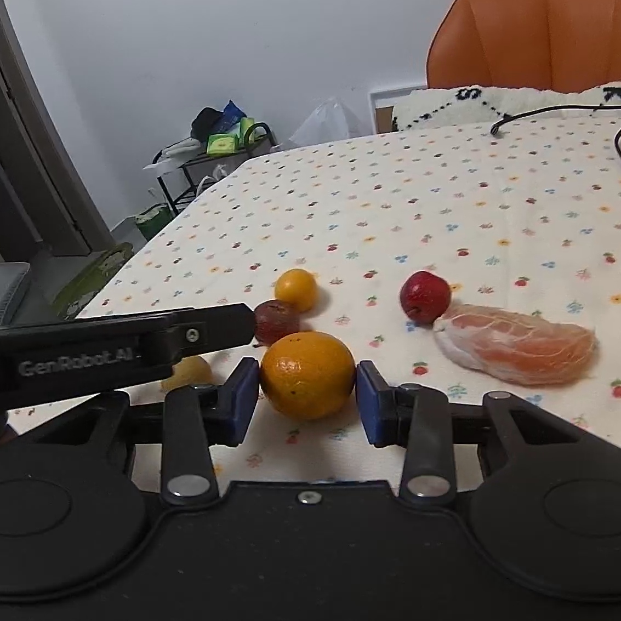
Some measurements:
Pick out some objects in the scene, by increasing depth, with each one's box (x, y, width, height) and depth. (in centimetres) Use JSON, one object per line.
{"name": "peeled pomelo segment", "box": [433, 305, 163, 81], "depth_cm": 14.1}
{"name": "pale yellow fruit", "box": [161, 355, 54, 37], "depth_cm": 19.1}
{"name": "white plastic bag", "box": [271, 97, 94, 55], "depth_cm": 148.3}
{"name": "white plastic bag", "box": [143, 138, 62, 40], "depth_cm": 185.7}
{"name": "black metal rack", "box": [152, 122, 124, 94], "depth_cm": 214.0}

